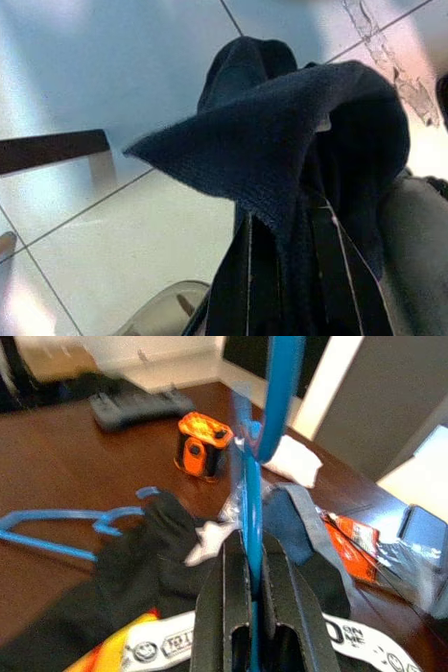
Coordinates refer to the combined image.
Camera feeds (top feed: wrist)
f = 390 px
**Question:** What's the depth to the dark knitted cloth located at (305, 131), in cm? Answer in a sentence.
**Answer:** In camera coordinates, the dark knitted cloth located at (305, 131) has a depth of 8.0 centimetres.

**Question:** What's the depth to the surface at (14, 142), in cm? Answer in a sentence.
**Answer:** In camera coordinates, the surface at (14, 142) has a depth of 52.5 centimetres.

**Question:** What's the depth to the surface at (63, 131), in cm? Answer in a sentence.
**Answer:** In camera coordinates, the surface at (63, 131) has a depth of 75.8 centimetres.

